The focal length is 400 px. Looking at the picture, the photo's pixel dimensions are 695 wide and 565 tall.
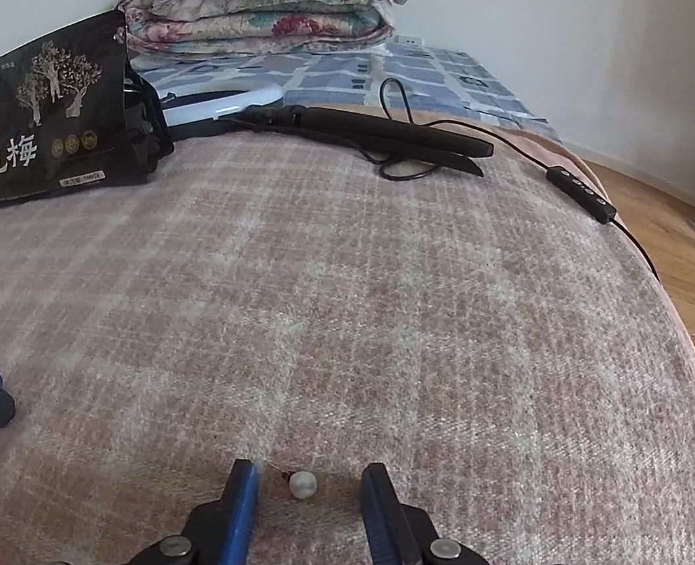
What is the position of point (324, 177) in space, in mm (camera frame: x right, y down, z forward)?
(-15, -76, 283)

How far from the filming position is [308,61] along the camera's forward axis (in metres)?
0.798

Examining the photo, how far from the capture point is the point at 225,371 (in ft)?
0.489

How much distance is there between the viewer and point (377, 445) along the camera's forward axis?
12.8 centimetres

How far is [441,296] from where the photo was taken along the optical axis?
0.614 feet

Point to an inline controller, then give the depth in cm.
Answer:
[581, 193], 29.1 cm

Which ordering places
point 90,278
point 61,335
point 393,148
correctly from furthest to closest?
point 393,148 > point 90,278 > point 61,335

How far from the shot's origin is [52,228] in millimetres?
241

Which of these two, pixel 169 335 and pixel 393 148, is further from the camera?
pixel 393 148

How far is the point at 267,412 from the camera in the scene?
136 millimetres

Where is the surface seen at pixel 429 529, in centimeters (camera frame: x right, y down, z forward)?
(2.1, 5.5, 7.9)

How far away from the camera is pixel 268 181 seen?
0.277 meters

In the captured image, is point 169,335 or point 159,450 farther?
point 169,335

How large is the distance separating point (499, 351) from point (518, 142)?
316mm

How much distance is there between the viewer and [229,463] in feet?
0.390

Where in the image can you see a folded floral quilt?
(261, 3)

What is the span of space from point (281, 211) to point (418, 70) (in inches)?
28.38

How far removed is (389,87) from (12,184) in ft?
1.784

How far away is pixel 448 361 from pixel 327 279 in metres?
0.070
